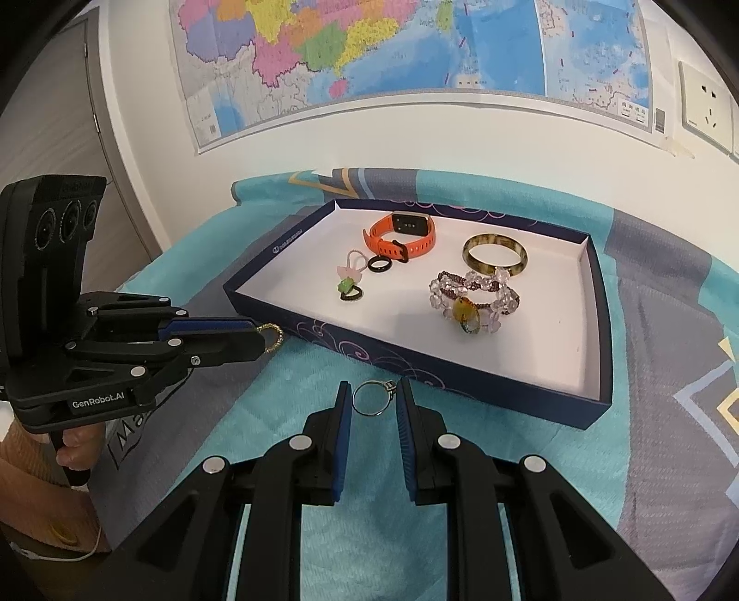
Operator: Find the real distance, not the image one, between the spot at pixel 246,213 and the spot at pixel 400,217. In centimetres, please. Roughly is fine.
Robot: 33
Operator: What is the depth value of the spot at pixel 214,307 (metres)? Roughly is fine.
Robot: 0.26
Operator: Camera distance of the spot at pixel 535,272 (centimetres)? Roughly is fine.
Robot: 22
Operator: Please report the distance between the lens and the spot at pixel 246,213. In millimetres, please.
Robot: 462
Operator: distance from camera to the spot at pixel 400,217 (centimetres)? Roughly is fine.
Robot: 28
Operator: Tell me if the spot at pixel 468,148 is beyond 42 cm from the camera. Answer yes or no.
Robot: no
